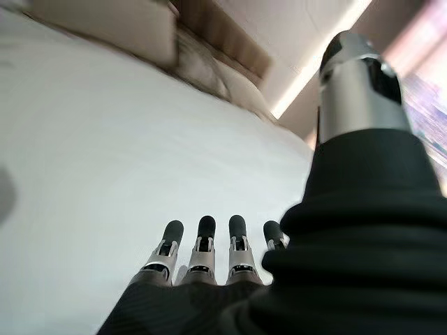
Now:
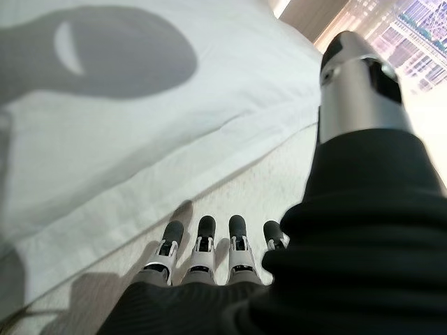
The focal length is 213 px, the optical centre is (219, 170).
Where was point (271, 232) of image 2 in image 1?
on the gripper
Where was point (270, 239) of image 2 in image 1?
on the gripper
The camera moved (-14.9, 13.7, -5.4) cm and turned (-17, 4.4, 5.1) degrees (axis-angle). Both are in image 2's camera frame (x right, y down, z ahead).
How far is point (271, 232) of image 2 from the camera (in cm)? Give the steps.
Match in image 1: it moves with the camera, so can't triangulate
Depth by eye ≈ 12.5 cm
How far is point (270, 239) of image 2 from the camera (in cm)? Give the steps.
Match in image 1: it moves with the camera, so can't triangulate
Depth by eye ≈ 12.1 cm
